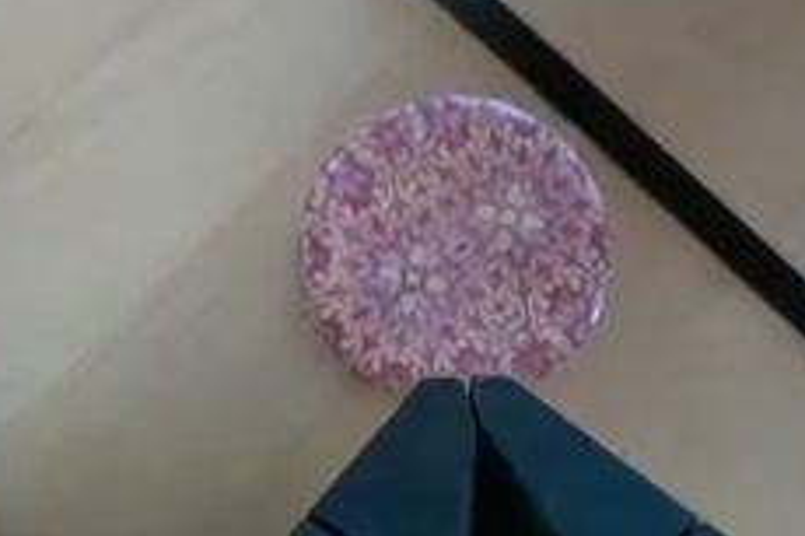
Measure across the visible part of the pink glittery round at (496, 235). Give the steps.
Real span ~ 6.0 cm
Opposite edges: (303, 250), (607, 227)
Span in pixels = sqrt((607 - 303)**2 + (250 - 227)**2) = 305 px
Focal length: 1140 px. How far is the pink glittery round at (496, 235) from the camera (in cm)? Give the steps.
Distance = focal length * real span / span in pixels = 1140 * 6.0 / 305 = 22.4 cm
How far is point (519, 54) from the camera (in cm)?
27.1
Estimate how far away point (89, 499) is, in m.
0.25
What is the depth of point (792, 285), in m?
0.27
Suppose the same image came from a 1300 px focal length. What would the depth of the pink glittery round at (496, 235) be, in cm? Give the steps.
Distance = focal length * real span / span in pixels = 1300 * 6.0 / 305 = 25.6 cm
